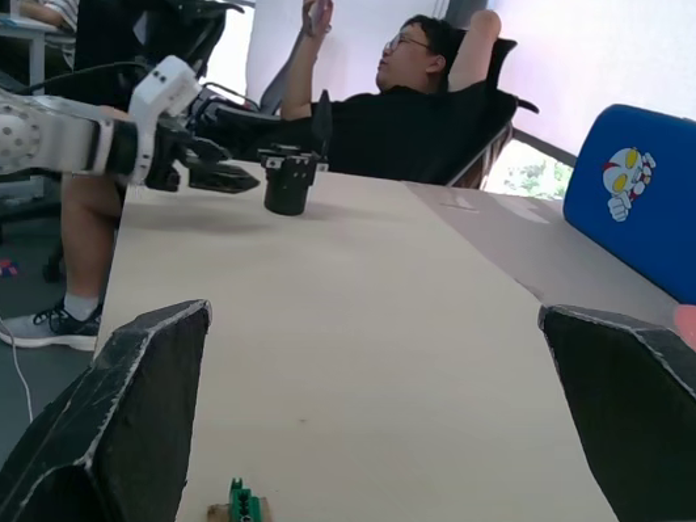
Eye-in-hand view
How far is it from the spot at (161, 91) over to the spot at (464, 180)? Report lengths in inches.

37

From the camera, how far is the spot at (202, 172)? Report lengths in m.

0.52

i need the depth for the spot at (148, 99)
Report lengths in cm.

48

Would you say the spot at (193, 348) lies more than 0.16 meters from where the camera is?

Nope

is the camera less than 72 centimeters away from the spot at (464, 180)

Nope

